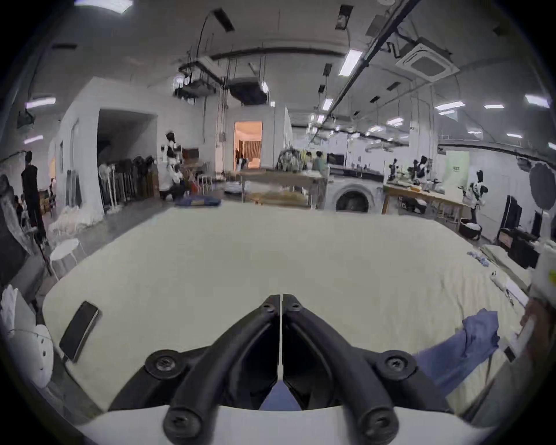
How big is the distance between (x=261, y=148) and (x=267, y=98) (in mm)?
2038

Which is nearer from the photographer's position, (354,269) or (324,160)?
(354,269)

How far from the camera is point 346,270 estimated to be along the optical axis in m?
0.455

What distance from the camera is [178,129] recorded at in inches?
163.36

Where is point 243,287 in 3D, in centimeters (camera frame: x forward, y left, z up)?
(37.1, 8.3, -15.6)

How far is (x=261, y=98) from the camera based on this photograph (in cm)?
477.9

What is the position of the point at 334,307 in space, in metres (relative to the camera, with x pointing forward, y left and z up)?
(0.327, -0.125, -0.191)

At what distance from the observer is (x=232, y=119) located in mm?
5533

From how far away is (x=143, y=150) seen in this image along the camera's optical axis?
348.5 centimetres

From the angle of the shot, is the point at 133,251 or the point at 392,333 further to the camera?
the point at 133,251

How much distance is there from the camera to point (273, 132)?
565.8 centimetres

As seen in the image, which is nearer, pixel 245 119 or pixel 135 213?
pixel 135 213

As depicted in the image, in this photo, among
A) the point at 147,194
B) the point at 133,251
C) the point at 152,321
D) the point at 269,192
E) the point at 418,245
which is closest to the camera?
the point at 152,321

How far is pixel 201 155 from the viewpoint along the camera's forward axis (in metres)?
5.351

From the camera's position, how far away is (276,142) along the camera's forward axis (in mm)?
5793

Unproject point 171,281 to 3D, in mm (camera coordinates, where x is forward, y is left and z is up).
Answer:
(349, 274, -149)

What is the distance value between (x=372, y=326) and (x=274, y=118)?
666.7 centimetres

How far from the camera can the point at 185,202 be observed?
0.872 m

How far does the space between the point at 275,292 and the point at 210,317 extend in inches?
6.14

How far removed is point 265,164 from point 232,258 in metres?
6.098

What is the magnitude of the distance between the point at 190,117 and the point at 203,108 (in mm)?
685

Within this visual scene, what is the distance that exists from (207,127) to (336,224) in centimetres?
619.4

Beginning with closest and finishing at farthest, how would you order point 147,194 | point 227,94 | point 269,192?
point 269,192 < point 147,194 < point 227,94
